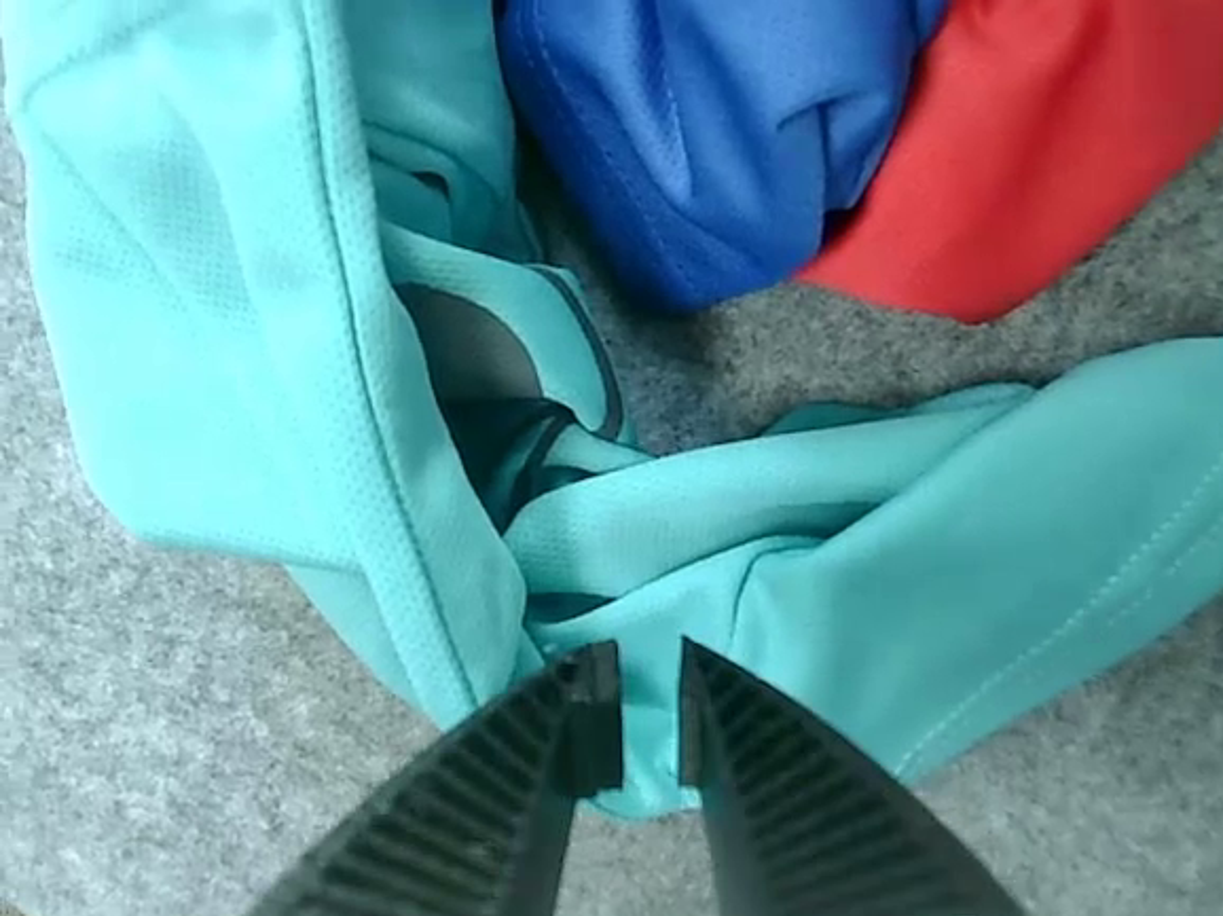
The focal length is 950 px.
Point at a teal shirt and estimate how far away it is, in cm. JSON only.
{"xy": [633, 508], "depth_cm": 16.0}
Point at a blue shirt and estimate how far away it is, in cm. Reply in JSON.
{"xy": [699, 127], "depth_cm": 14.0}
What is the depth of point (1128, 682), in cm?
18.5
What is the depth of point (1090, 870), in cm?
18.8
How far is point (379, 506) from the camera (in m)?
0.131
